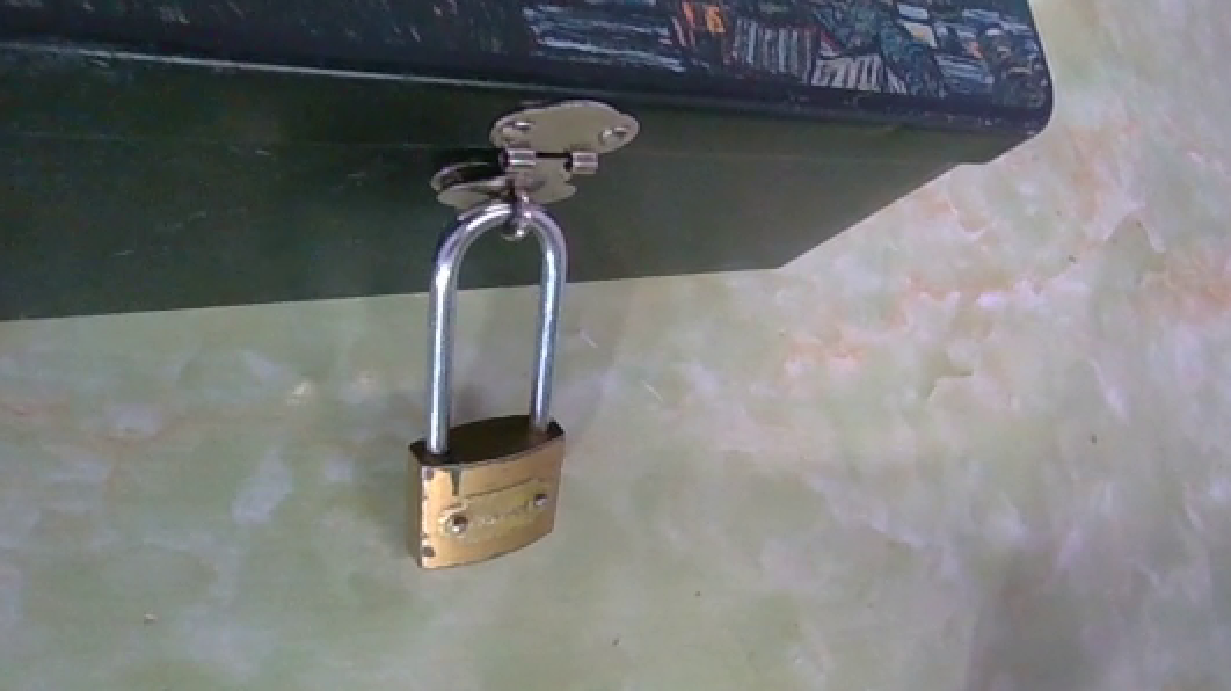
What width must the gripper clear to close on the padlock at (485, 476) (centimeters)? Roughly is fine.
2 centimeters, roughly.

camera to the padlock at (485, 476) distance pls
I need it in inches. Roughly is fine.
I'd estimate 7 inches.

